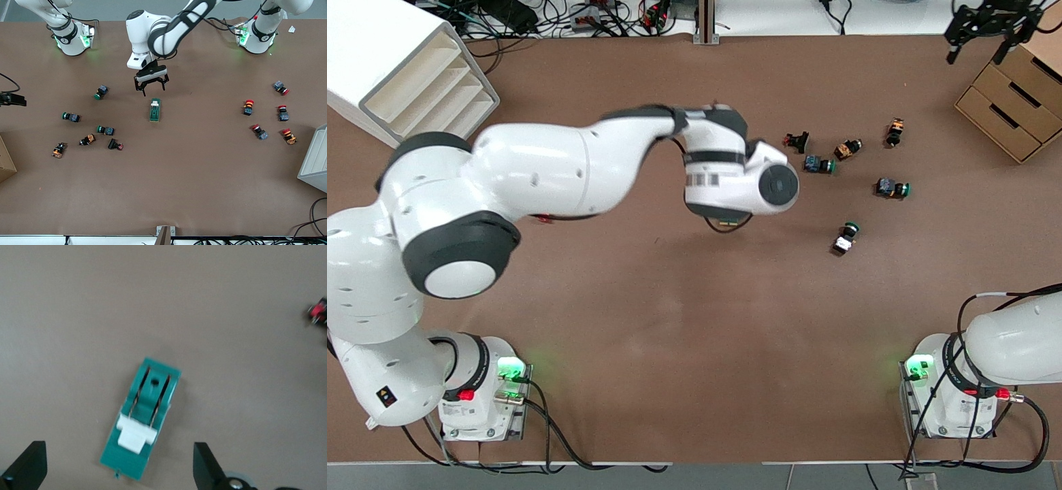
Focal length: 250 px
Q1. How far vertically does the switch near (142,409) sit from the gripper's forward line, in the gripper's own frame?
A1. Up 0.8 cm

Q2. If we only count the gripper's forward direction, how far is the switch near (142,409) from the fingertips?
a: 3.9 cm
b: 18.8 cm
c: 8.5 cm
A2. c: 8.5 cm

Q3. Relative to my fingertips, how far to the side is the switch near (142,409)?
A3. Right 1.7 cm

